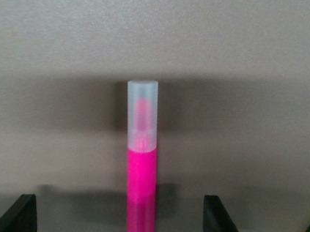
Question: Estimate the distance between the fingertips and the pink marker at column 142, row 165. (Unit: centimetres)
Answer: About 3.4 centimeters.

